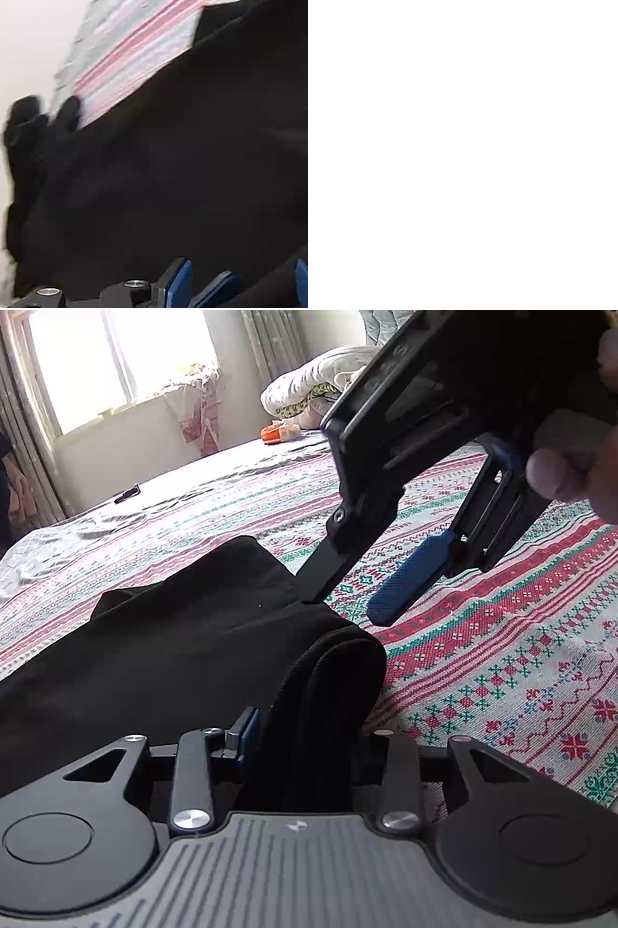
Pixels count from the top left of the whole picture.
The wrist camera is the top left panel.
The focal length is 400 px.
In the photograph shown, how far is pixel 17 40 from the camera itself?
1.570m

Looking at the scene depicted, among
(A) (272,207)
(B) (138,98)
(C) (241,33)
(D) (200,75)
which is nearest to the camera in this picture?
(A) (272,207)

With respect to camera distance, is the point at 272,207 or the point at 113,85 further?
the point at 113,85

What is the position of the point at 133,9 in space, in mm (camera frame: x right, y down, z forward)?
(-45, -256, 675)

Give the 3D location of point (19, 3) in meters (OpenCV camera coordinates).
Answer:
(-0.619, -0.648, 1.582)

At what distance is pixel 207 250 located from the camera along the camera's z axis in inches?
10.04

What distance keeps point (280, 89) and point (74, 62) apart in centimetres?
78.4

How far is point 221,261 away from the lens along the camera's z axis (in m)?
0.241

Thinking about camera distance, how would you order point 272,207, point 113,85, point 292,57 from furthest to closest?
point 113,85 → point 292,57 → point 272,207

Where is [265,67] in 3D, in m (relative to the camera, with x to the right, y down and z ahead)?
(0.078, -0.063, 0.271)

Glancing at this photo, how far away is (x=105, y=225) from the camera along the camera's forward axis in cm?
39.2

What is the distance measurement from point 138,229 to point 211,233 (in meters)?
0.096

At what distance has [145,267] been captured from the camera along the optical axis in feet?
1.022

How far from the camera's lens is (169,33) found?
475mm

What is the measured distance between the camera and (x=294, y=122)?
0.750 feet

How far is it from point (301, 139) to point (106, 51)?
0.556 meters

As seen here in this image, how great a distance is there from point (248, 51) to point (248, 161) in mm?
91

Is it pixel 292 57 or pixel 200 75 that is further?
pixel 200 75

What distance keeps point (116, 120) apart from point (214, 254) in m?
0.217

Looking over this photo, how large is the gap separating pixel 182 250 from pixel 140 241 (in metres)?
0.061

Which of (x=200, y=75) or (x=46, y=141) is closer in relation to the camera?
(x=200, y=75)

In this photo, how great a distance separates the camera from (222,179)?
0.270 meters

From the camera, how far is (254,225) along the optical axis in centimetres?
22.8
